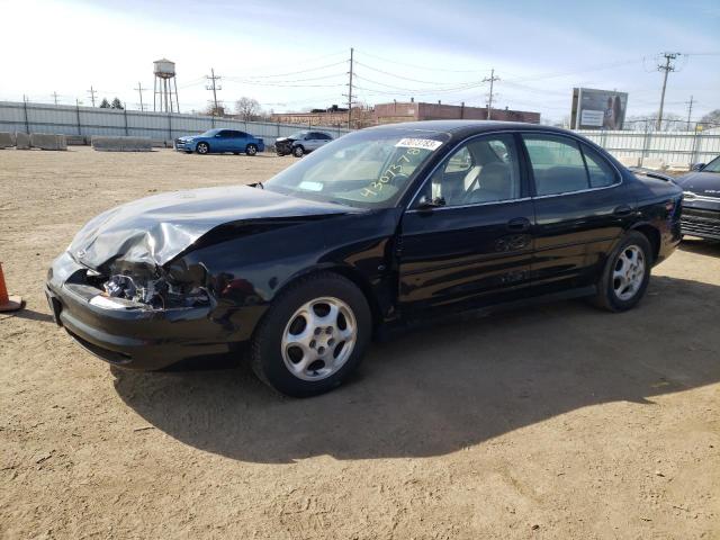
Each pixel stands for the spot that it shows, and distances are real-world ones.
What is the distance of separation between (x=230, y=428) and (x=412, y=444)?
0.95 m

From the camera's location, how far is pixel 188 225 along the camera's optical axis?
308cm

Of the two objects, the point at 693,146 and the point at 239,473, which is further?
the point at 693,146

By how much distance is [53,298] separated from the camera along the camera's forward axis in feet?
11.1

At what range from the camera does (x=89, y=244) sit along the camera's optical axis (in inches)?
136

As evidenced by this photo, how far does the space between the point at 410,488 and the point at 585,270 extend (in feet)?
9.42

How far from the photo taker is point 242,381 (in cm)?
350

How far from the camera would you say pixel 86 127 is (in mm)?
40625

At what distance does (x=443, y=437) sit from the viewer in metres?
2.96

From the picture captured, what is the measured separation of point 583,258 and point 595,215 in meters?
0.36

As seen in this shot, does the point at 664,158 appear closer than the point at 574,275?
No

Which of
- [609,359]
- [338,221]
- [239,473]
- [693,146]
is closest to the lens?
[239,473]

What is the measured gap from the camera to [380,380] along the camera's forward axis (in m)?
3.58

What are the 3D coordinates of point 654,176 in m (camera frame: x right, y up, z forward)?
(3.02, 0.96, 5.84)

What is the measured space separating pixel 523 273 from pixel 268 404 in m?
2.12

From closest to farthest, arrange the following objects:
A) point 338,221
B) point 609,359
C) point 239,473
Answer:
point 239,473 < point 338,221 < point 609,359

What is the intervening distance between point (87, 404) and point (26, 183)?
40.5 feet

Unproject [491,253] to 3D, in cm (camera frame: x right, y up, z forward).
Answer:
(91, 11, 396)

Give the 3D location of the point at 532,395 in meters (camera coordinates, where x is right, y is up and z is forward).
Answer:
(1.05, -0.76, 3.46)

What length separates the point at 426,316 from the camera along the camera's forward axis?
3.78m

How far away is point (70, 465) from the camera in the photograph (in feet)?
8.66

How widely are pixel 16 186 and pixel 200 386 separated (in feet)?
39.1

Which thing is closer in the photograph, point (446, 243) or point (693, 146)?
point (446, 243)
